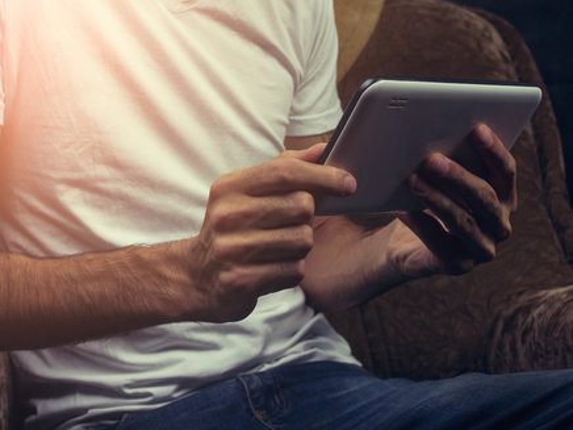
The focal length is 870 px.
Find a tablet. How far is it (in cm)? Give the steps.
Pixel: (415, 134)
Endpoints: (316, 200), (536, 87)
Apparent size = sqrt((536 - 316)**2 + (200 - 87)**2) = 247 px
Actual size ~ 18.0 cm
Depth = focal length * actual size / apparent size = 870 * 18.0 / 247 = 63.4 cm
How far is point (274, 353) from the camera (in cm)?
77.4
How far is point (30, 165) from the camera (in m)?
0.724
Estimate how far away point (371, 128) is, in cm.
61.2
